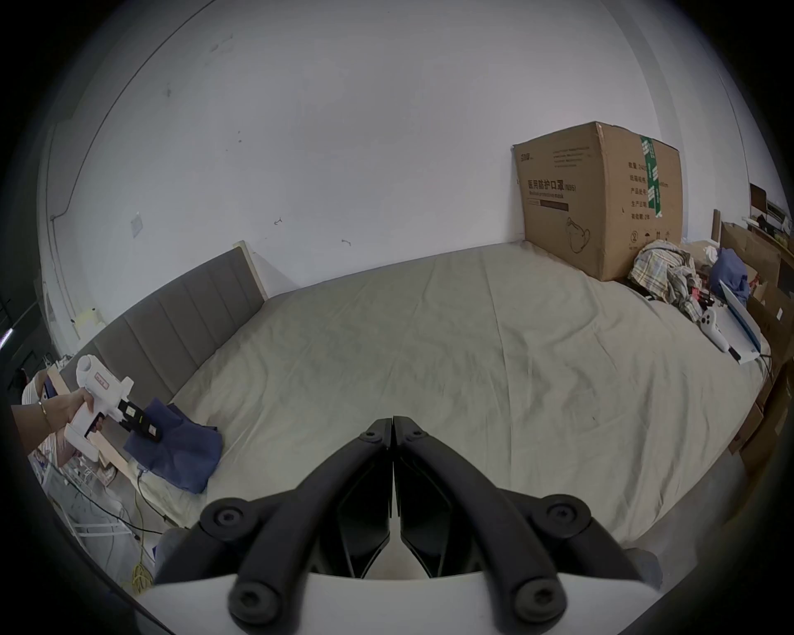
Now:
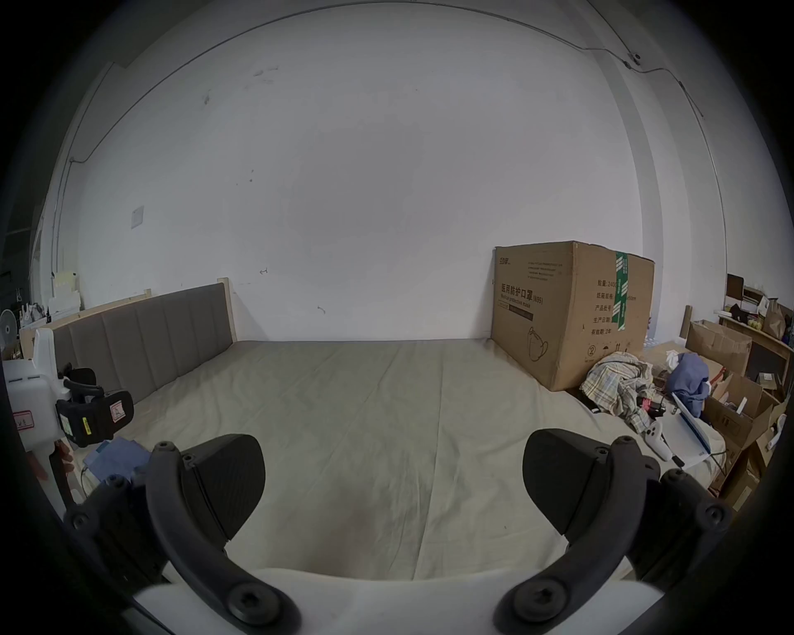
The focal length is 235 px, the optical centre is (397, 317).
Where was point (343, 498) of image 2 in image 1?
[414, 414]
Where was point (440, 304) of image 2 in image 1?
[467, 210]
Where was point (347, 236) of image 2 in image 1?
[355, 161]
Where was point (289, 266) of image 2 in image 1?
[302, 208]
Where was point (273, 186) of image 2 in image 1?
[264, 137]
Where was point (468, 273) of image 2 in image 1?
[490, 175]
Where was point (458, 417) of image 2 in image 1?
[515, 312]
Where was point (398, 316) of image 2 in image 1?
[426, 230]
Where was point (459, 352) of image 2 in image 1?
[498, 254]
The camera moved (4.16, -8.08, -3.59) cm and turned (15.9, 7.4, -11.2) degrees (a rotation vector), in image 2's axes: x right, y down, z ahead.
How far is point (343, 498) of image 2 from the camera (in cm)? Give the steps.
Same point in image 1: (414, 414)
Lens distortion: too large to triangulate
Depth by eye ~ 34.1 cm
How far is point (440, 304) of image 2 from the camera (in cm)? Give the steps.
Same point in image 1: (467, 210)
Lens distortion: too large to triangulate
Depth by eye ~ 122.7 cm
